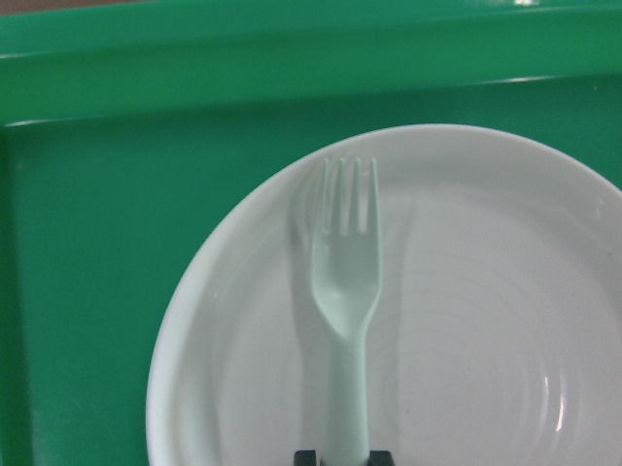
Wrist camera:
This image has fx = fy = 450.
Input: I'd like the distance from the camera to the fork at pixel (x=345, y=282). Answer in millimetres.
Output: 173mm
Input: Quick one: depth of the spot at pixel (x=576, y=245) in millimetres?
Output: 174mm
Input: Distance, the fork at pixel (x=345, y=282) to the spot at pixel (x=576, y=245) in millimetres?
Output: 91mm
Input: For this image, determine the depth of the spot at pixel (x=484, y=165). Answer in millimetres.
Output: 168mm
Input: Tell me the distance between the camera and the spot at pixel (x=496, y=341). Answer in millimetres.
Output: 174mm
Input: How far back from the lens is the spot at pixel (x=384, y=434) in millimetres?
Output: 171mm
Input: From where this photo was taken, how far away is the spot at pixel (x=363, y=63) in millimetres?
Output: 166mm
